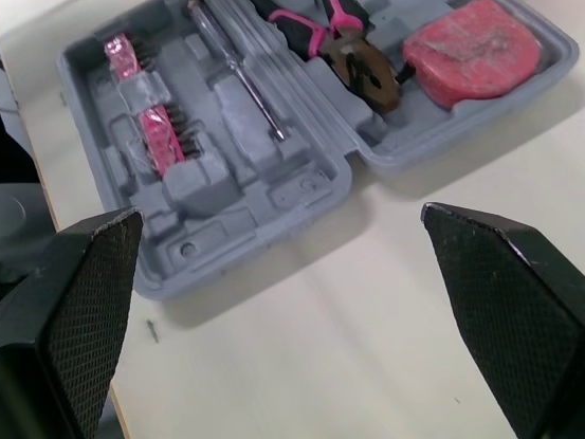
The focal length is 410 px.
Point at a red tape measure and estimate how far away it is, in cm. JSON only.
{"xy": [474, 37], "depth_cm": 21.6}
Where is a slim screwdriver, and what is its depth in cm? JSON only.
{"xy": [237, 62], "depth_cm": 25.2}
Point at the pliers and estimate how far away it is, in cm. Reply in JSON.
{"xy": [348, 21], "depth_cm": 24.1}
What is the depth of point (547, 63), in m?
0.207
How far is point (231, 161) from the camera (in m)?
0.226
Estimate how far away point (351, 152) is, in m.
0.209
